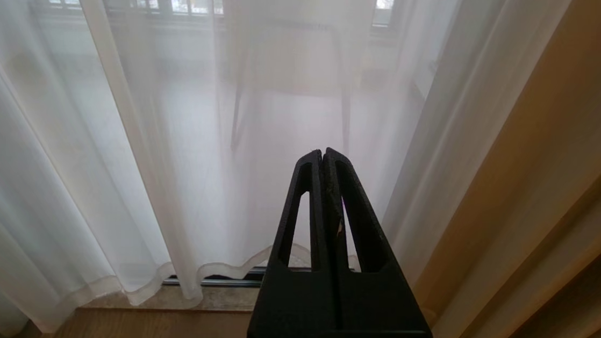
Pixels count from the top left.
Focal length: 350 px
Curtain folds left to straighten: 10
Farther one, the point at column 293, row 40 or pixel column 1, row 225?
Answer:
The more distant is pixel column 1, row 225.
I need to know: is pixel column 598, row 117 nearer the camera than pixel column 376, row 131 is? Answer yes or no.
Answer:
yes
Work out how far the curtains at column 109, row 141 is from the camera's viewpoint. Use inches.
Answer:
That's 28 inches.
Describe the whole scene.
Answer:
Sheer white curtains hang across most of the view, with daylight coming through from behind and a faint frame-like outline showing through them. A heavier golden-brown curtain hangs on the right, and a strip of wooden floor is visible at the bottom left. A black two-fingered gripper points into the scene from the bottom edge.
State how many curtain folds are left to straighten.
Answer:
There are 10 curtain folds left to straighten.
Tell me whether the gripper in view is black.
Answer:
Yes, the gripper is black.
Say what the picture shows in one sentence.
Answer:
A black gripper with its fingers together points toward sheer white curtains, with a golden-brown curtain on the right.
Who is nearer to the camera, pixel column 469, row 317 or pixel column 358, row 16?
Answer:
Pixel column 358, row 16 is nearer the lens.
